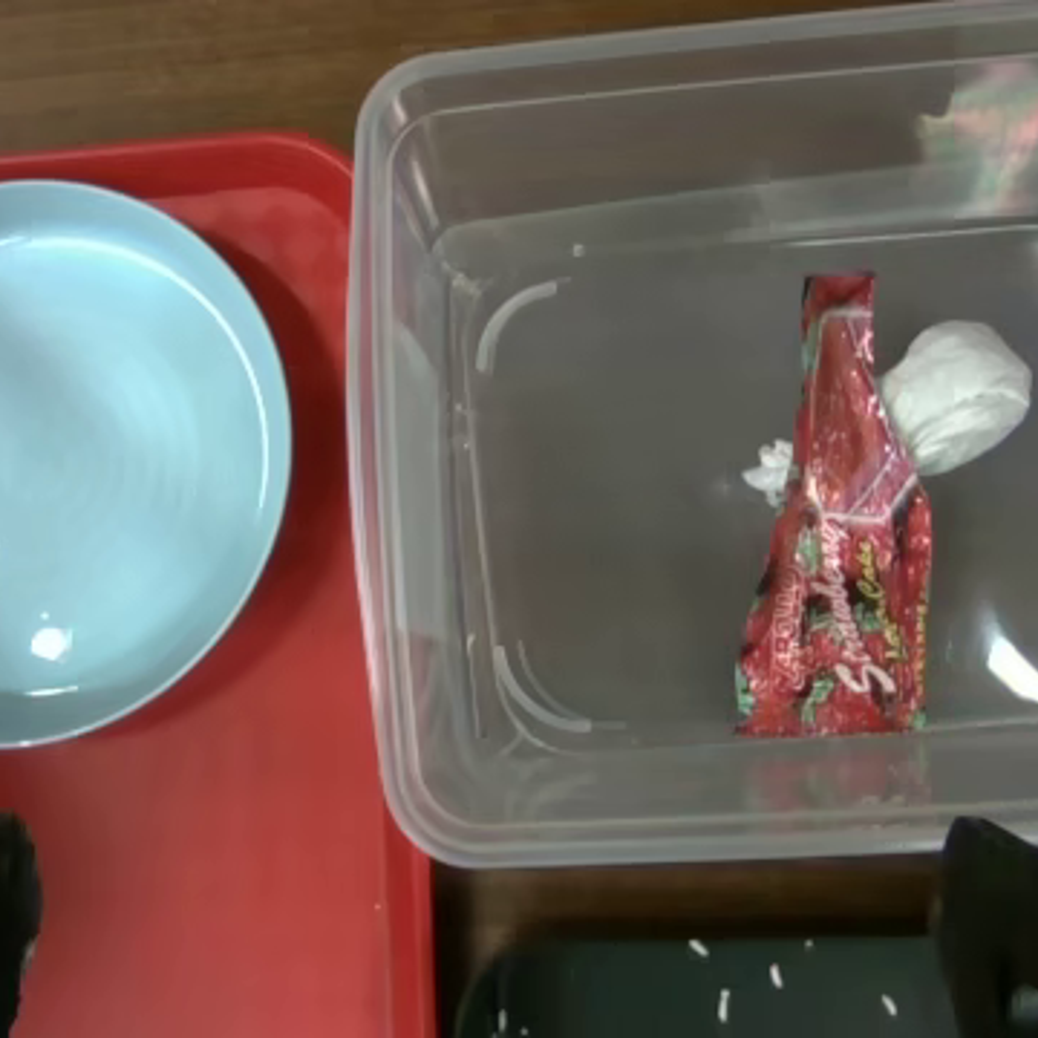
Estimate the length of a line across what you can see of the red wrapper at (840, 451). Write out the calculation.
Physical size ≈ 13.1 cm
Edge pixels: (828, 734), (848, 279)
Size in pixels = √((848 - 828)² + (734 - 279)²) = 455 px
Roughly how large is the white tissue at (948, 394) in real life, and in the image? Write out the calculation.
Physical size ≈ 4.2 cm
Edge pixels: (893, 426), (1016, 357)
Size in pixels = √((1016 - 893)² + (426 - 357)²) = 141 px
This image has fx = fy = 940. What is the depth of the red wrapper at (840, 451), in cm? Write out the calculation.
Depth = focal length · physical size / size in pixels = 940 · 13.1 / 455 = 27.1 cm
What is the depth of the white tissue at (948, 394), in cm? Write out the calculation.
Depth = focal length · physical size / size in pixels = 940 · 4.2 / 141 = 28.0 cm
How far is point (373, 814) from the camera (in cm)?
29.3
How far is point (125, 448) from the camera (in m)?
0.314
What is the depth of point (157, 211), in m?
0.304
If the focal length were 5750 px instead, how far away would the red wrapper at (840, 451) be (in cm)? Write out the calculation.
Depth = focal length · physical size / size in pixels = 5750 · 13.1 / 455 = 165.5 cm
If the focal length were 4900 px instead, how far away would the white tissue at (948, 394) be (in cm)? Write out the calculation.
Depth = focal length · physical size / size in pixels = 4900 · 4.2 / 141 = 146.0 cm
